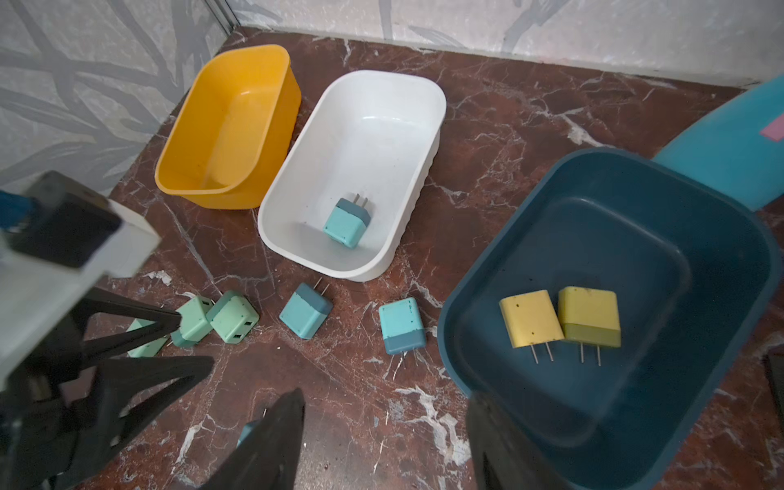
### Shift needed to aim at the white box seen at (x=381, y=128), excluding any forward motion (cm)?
1 left, 5 up

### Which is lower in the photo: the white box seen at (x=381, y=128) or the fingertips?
the fingertips

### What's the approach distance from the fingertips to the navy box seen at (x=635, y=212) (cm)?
20

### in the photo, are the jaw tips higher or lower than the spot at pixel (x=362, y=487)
higher

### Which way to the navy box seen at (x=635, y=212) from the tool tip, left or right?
right

